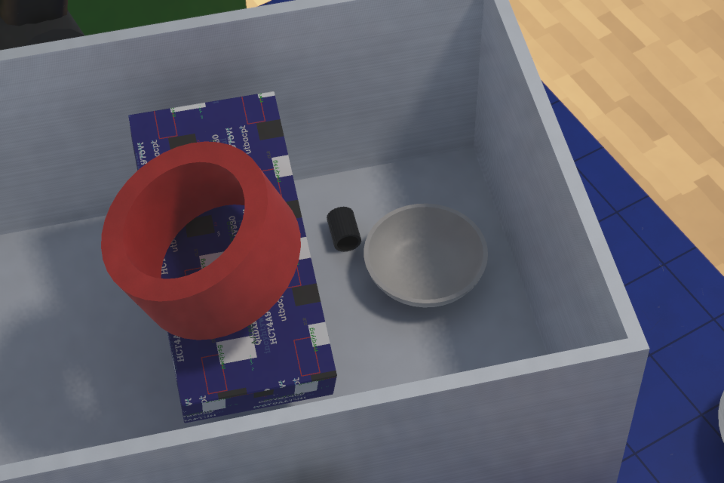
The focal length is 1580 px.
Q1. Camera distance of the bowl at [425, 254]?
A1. 107.8 cm

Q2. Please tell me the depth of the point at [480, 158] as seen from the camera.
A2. 112.3 cm

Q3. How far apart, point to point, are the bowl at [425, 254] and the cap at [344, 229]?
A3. 5.9 cm

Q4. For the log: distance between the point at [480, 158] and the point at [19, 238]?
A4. 32.8 cm

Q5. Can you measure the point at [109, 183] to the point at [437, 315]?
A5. 24.2 cm

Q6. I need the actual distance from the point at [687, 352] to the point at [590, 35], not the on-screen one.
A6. 126.8 cm

